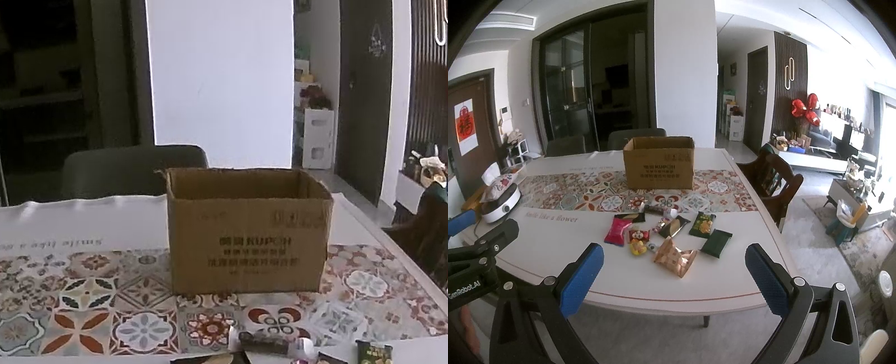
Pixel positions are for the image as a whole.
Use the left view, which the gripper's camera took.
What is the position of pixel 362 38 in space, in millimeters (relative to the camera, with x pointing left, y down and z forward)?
(-1202, -1276, 3310)

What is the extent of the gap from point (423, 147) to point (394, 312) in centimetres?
248.1

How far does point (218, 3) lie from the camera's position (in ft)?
5.21

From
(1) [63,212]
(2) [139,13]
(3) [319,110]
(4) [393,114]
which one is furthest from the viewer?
(3) [319,110]

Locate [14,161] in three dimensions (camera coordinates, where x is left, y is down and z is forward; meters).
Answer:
(0.967, -0.136, 1.799)

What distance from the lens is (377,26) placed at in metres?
3.01

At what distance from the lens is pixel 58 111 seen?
1.82 meters

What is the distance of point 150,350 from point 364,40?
3.40 m

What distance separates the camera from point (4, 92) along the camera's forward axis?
1.71m

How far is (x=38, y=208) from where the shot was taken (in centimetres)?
91.8

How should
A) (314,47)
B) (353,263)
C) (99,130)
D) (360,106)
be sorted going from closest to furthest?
(353,263), (99,130), (360,106), (314,47)

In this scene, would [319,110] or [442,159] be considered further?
[319,110]

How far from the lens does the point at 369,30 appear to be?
124.47 inches

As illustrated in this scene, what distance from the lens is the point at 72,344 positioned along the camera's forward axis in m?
0.47

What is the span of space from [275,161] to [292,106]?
0.834 ft

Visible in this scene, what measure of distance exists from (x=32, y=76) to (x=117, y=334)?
5.264 ft

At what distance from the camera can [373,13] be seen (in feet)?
9.94

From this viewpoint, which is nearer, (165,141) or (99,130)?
(165,141)

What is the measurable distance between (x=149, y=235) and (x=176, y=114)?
0.99 m

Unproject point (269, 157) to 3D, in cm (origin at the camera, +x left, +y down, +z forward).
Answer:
(-19.8, -11.1, 182.0)

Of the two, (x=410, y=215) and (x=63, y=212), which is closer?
(x=63, y=212)

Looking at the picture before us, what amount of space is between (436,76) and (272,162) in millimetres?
1626

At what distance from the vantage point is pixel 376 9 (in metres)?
2.96
